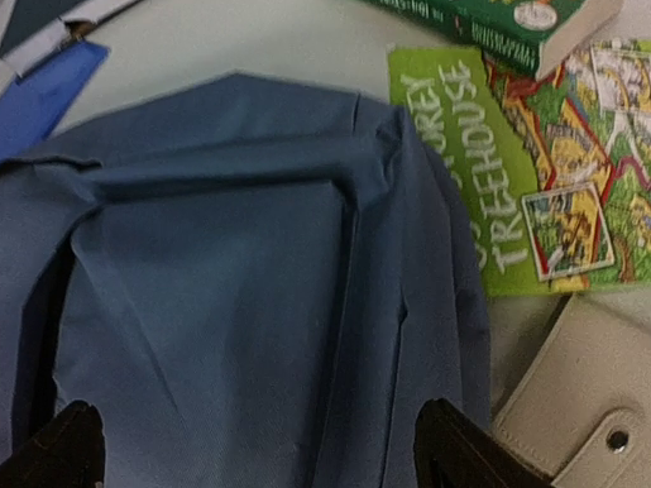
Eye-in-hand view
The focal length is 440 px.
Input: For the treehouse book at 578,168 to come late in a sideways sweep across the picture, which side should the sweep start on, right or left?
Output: left
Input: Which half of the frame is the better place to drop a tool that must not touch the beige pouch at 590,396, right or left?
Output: left
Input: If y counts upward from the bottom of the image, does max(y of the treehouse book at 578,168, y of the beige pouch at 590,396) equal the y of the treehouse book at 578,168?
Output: yes
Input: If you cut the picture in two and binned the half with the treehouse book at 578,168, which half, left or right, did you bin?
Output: right
